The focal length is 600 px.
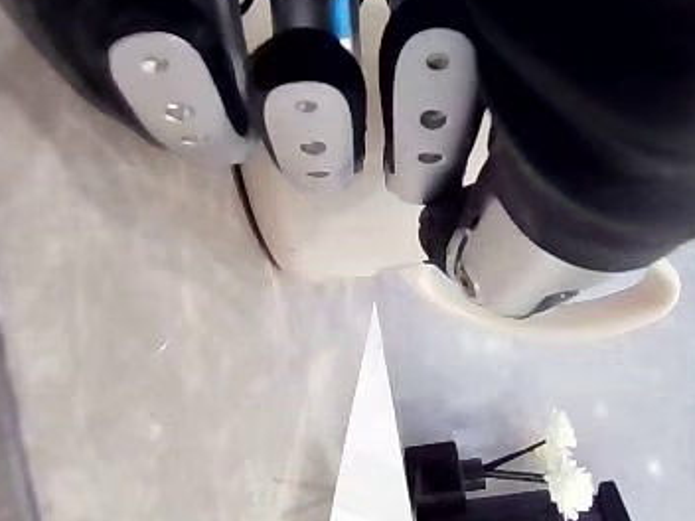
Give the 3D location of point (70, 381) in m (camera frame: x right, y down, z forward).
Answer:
(-0.040, 0.017, 0.091)

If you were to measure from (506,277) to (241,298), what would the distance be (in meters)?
0.08

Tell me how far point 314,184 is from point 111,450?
57 mm

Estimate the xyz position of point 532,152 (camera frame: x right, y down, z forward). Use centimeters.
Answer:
(2.2, -1.3, 6.8)

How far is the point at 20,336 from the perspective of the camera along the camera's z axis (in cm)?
8.2

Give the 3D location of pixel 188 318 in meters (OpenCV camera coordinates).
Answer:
(-0.032, 0.011, 0.123)

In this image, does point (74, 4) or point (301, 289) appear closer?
point (74, 4)

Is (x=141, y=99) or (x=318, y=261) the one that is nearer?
(x=141, y=99)

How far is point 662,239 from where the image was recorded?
6.7cm

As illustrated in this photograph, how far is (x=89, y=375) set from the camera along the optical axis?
0.10 meters

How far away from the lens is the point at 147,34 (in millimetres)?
82

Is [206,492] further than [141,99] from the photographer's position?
Yes

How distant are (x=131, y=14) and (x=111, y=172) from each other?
2.9cm

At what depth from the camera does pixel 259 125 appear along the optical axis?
0.10m

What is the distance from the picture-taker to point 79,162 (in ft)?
0.31

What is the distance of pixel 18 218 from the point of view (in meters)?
0.08

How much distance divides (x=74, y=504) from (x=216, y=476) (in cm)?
4.1

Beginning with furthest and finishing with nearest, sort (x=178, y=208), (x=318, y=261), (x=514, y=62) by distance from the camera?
(x=318, y=261), (x=178, y=208), (x=514, y=62)

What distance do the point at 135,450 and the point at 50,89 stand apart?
59 millimetres

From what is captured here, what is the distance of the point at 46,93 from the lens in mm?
89

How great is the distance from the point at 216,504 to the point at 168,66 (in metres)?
0.09

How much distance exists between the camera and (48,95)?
0.09 meters

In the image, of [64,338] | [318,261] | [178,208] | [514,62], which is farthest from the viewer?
[318,261]
